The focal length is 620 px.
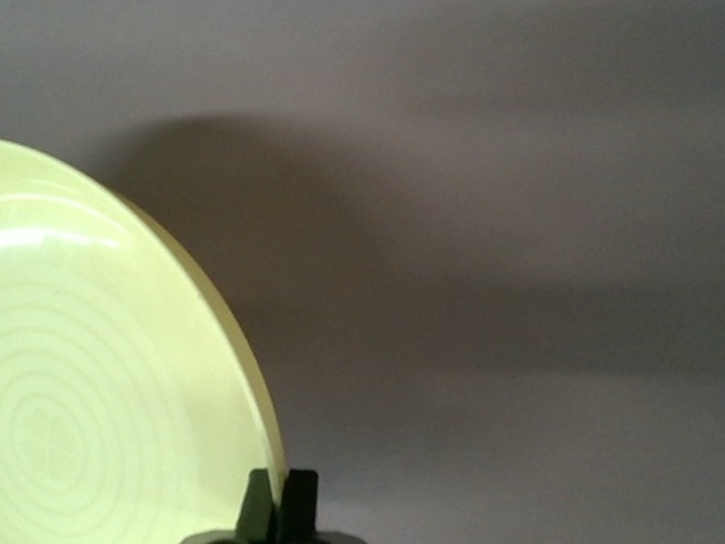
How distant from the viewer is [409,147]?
0.725 ft

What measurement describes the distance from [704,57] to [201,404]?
0.592ft

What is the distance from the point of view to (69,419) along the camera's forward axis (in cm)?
18.3

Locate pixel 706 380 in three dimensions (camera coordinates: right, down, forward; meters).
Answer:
(0.128, 0.041, 0.237)

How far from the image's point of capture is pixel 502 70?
8.06 inches

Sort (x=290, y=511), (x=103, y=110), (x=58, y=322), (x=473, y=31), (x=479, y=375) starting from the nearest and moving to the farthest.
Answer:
1. (x=290, y=511)
2. (x=58, y=322)
3. (x=473, y=31)
4. (x=103, y=110)
5. (x=479, y=375)

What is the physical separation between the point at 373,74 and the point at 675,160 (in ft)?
0.338

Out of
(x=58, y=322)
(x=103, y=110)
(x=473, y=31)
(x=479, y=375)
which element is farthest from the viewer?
(x=479, y=375)

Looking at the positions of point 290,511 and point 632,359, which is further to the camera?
point 632,359

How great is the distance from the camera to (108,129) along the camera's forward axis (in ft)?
0.774

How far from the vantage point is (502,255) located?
0.764ft

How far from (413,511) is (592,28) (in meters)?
0.216

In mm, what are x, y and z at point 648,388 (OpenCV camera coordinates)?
(109, 45, 243)

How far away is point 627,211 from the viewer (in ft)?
0.715

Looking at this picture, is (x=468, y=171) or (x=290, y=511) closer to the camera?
(x=290, y=511)

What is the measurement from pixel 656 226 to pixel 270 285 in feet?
0.473

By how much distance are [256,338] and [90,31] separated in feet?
0.442

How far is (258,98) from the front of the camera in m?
0.222

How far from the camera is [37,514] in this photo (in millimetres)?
194

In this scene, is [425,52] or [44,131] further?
[44,131]

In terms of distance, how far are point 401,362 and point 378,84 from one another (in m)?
0.112

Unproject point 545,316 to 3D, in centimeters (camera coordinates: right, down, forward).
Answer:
(6.9, 1.7, 24.0)

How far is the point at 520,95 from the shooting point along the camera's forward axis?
20.7 cm
